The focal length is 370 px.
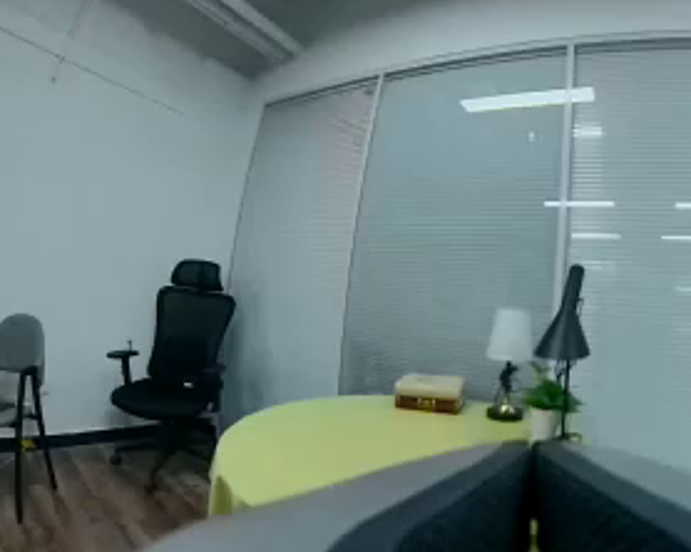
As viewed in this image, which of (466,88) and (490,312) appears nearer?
(490,312)

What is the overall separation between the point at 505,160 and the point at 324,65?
1578 mm

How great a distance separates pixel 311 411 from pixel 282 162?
182.4cm

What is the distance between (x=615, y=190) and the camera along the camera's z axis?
1165 mm

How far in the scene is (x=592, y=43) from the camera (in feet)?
4.126

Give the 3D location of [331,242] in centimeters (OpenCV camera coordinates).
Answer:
(-7.8, -18.3, 215.9)

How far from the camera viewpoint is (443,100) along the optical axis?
178.8 cm

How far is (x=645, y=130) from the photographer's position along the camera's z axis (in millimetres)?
1091

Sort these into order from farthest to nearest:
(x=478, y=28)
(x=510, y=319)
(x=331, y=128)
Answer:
(x=331, y=128), (x=478, y=28), (x=510, y=319)

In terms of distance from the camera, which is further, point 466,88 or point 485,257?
point 466,88

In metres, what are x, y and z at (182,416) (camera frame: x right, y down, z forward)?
(-0.896, 0.724, 2.076)

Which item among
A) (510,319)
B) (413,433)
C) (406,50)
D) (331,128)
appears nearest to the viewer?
(413,433)

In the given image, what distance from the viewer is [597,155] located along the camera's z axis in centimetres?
122.4

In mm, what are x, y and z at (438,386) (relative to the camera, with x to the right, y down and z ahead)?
(298, 386, 1254)

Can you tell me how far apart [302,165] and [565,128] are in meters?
1.623

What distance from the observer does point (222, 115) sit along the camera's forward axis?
279.6cm

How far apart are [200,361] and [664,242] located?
2.551 metres

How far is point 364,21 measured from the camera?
7.536ft

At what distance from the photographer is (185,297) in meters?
2.521

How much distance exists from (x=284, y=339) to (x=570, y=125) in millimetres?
1928

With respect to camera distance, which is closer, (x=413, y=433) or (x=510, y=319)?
(x=413, y=433)

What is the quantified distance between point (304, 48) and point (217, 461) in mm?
2746

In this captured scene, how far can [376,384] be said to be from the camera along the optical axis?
184.6cm
